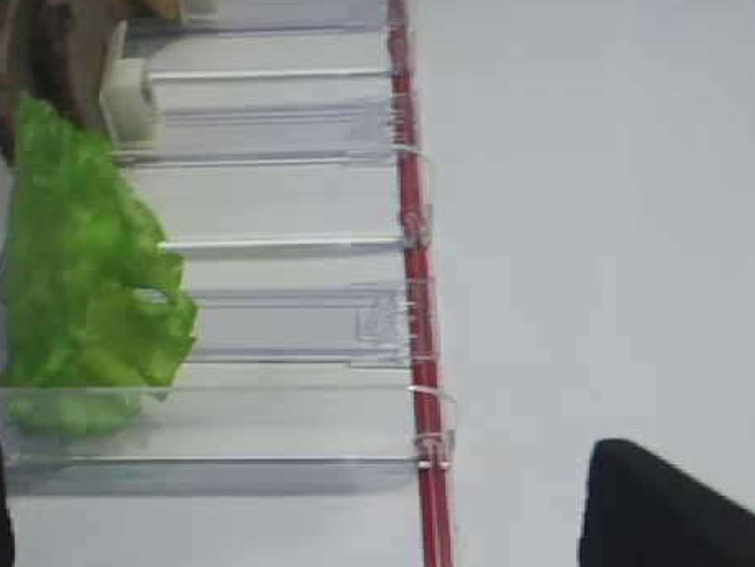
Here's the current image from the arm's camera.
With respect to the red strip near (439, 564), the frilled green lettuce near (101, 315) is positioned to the left in the frame.
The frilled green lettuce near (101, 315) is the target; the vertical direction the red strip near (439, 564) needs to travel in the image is up.
